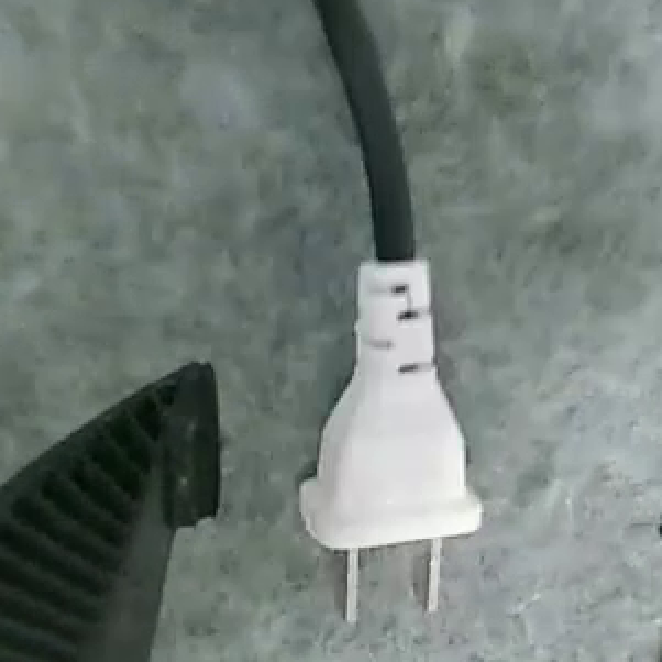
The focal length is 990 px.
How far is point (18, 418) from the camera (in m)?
0.137
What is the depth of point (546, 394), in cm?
15.5
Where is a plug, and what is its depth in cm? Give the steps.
Location: (385, 487)
Endpoints: (319, 454), (457, 424)
Span in pixels = √((457 − 319)² + (454 − 424)²) = 141 px
True span ≈ 2.0 cm
Depth = focal length × true span / span in pixels = 990 × 2.0 / 141 = 14.0 cm
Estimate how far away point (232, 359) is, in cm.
14.3
